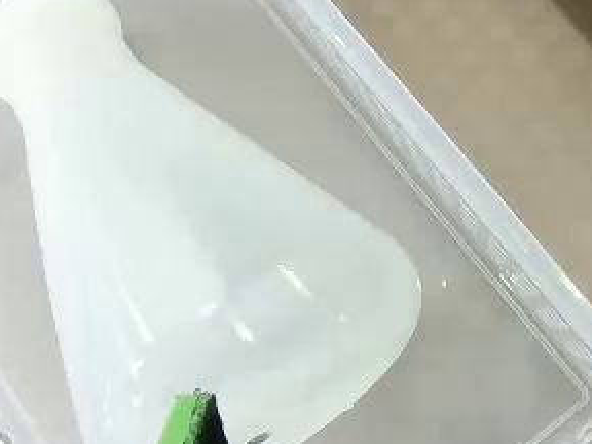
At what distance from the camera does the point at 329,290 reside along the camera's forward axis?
0.594ft

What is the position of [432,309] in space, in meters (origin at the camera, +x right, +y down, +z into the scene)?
(0.045, 0.029, 0.242)

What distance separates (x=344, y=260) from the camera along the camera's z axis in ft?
0.601

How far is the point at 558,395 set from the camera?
0.228 meters

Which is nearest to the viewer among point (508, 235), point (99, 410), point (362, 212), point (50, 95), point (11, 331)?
point (508, 235)

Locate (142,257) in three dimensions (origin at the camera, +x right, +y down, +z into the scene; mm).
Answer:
(-39, 9, 187)

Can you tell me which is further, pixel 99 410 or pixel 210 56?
pixel 210 56

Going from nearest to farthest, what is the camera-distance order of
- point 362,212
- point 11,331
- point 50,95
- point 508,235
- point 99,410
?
point 508,235
point 99,410
point 50,95
point 362,212
point 11,331

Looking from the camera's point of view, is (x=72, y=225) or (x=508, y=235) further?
(x=72, y=225)

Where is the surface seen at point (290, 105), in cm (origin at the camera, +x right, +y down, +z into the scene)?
(-0.2, -4.1, 26.2)

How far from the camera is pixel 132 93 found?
0.211m

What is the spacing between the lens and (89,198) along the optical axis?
19.7 cm

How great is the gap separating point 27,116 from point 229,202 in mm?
77

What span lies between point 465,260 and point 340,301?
7.4 centimetres

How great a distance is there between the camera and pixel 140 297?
0.606ft

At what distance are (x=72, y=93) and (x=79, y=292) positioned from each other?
0.196ft

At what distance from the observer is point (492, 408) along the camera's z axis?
234mm

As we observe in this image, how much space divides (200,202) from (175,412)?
70 mm

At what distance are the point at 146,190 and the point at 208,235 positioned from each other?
0.072 ft

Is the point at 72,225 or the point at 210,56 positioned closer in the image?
the point at 72,225

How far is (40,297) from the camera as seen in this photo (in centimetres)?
28.8

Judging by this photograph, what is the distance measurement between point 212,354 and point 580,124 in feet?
0.464

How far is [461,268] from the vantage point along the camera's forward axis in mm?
240
